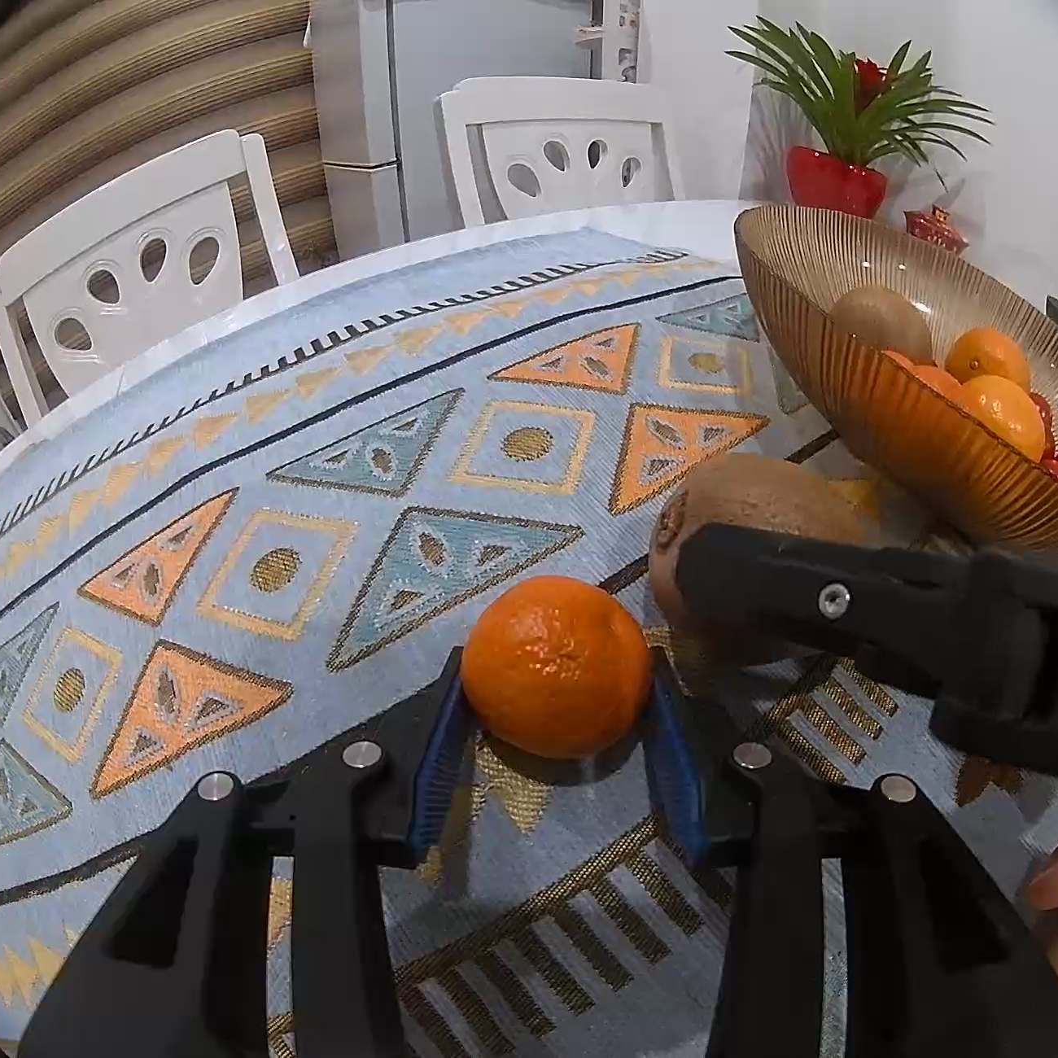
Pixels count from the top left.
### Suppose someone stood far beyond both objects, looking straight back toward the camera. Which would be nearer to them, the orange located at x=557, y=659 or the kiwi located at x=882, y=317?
the kiwi

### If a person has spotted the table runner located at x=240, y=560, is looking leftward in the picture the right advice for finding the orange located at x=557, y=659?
no

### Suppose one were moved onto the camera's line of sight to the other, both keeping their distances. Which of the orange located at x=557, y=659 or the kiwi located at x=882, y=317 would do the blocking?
the orange

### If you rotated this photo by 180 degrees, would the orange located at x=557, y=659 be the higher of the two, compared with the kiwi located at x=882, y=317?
yes

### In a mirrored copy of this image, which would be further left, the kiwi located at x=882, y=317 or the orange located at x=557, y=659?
the kiwi

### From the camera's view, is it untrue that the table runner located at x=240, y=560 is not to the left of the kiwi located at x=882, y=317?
yes

